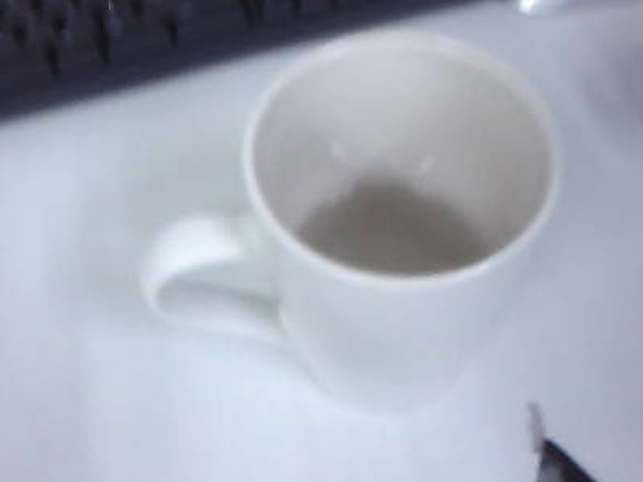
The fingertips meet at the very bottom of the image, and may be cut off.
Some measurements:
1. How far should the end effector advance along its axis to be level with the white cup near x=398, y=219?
7.0 inches
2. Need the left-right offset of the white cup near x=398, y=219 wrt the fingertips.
1.5 inches right
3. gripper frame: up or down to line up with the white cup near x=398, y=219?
down
